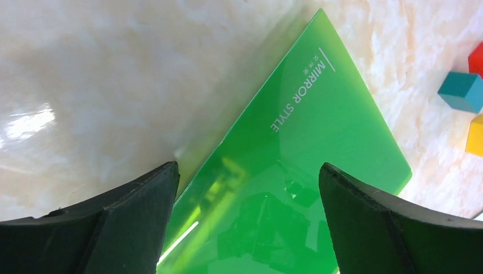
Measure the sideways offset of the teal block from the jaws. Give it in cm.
21.7 to the right

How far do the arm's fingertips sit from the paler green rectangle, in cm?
6.8

